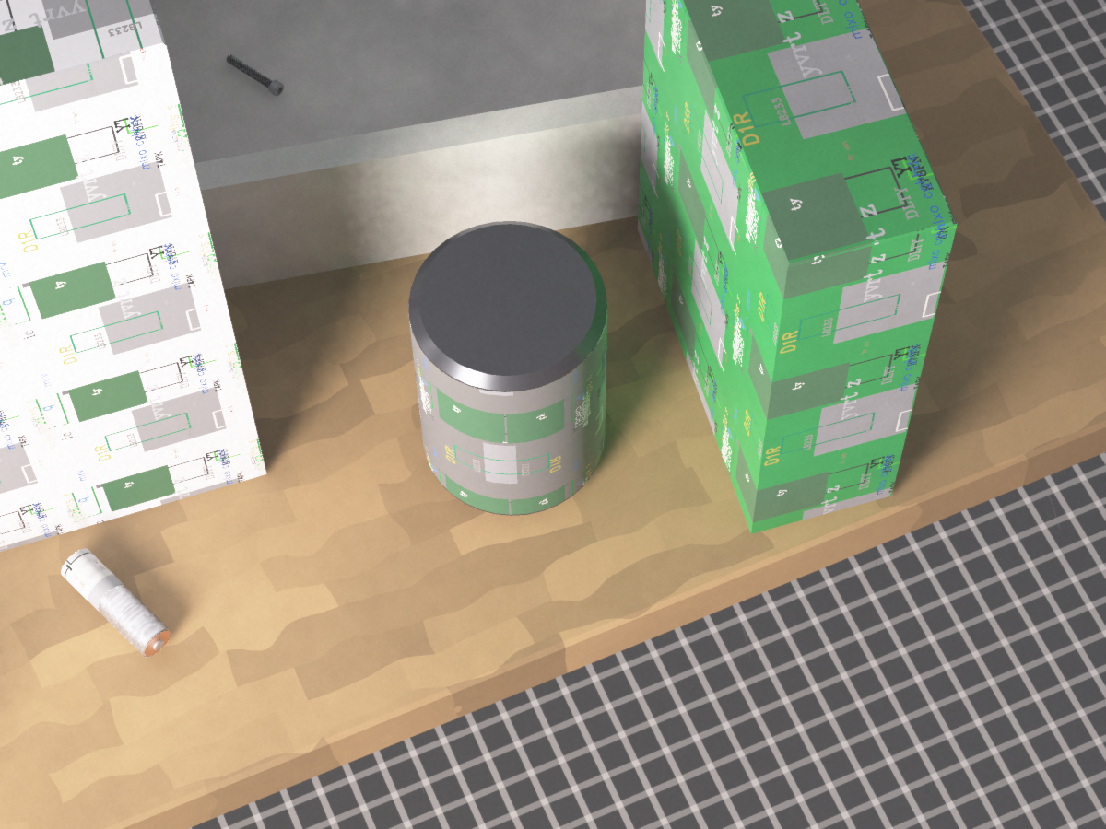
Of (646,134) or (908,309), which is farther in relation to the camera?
(646,134)

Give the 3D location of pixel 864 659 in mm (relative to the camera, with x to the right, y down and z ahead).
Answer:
(248, 196, 2007)

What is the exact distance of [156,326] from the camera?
35.58 inches

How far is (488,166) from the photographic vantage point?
1.027 m

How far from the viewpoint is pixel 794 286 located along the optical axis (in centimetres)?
84.5

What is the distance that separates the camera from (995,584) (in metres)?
2.037

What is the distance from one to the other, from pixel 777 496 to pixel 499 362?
134mm

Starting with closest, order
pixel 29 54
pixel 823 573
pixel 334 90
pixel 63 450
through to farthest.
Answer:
pixel 29 54
pixel 63 450
pixel 334 90
pixel 823 573

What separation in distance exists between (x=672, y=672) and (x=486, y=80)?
96.5 cm

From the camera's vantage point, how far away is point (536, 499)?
999 mm

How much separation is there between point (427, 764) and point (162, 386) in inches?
42.01

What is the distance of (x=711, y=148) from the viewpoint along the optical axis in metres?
0.897

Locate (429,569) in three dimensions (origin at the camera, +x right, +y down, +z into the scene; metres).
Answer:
(-0.049, 0.062, 1.002)

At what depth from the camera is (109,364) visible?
36.03 inches

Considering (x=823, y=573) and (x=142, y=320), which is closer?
(x=142, y=320)

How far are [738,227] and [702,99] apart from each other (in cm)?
4.7

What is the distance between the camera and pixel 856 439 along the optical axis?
961 mm
